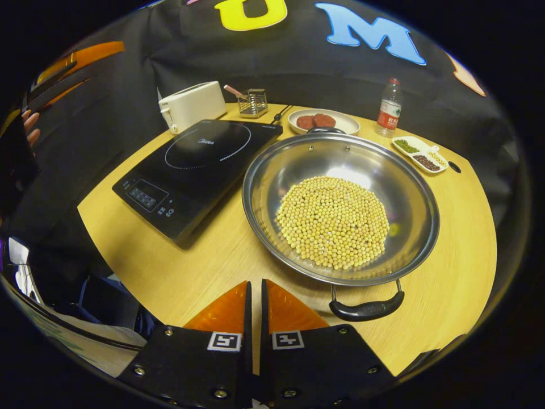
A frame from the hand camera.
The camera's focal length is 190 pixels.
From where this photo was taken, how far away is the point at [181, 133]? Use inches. 16.3 in
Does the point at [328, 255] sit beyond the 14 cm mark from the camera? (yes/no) Yes
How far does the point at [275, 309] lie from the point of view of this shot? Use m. 0.097 m
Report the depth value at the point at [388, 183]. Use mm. 277 mm
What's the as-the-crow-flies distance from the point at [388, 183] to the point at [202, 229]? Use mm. 334 mm
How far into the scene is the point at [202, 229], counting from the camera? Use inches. 10.9 in
